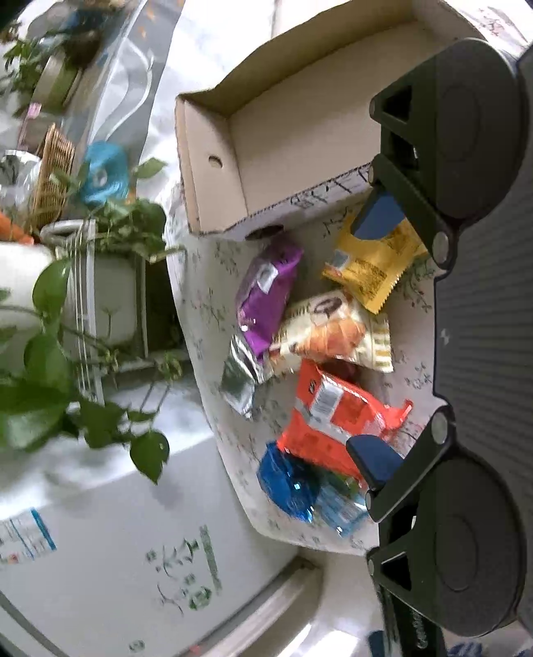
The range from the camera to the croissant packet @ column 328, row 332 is 24 cm.
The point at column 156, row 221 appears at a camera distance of 37 cm.
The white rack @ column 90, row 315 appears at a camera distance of 30 cm.
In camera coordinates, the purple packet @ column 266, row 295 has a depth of 26 cm.
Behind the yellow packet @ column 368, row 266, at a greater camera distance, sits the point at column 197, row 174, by 5 cm.
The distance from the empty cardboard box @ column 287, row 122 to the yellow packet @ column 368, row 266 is 19 cm.
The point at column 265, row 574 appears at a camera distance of 59 cm.
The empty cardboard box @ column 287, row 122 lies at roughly 27 cm from the camera.
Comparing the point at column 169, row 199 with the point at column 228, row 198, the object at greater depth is the point at column 169, row 199.
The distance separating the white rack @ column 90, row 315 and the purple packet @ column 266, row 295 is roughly 21 cm.
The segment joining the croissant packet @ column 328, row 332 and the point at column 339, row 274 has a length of 5 cm.
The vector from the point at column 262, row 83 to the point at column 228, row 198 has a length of 16 cm.
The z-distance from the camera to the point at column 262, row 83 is 26 cm.
